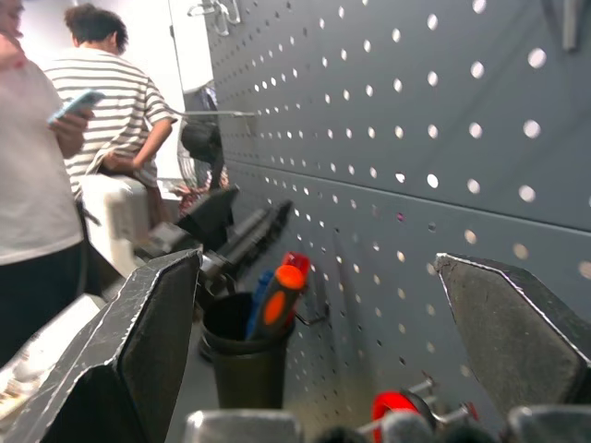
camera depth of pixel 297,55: 0.324m
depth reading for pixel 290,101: 0.352m
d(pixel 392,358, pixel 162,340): 0.242m
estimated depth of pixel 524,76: 0.154m
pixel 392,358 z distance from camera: 0.276m
